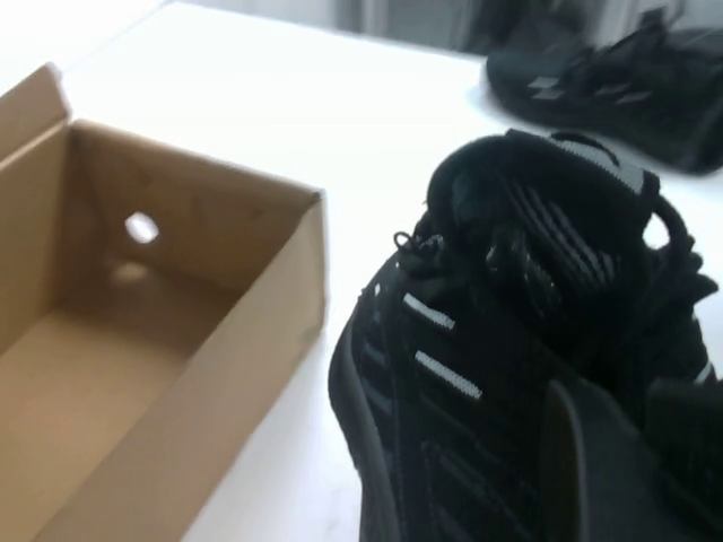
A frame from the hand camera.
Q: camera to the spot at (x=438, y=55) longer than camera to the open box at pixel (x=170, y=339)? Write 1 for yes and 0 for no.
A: 1
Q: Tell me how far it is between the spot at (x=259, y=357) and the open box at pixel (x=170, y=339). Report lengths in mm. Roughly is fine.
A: 120
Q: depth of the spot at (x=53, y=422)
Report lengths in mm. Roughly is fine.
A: 463
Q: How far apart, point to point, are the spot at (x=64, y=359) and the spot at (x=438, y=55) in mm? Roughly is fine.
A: 515
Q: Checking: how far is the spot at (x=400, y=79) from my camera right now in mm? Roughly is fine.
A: 744
